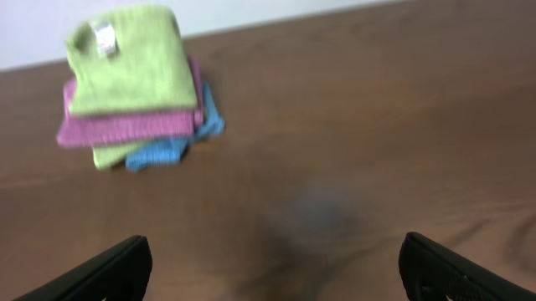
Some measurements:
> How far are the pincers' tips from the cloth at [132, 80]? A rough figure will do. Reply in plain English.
The distance from the fingertips to the cloth at [132, 80] is 30 centimetres.
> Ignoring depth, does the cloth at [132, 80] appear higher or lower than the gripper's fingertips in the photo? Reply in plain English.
The cloth at [132, 80] is higher in the photo.
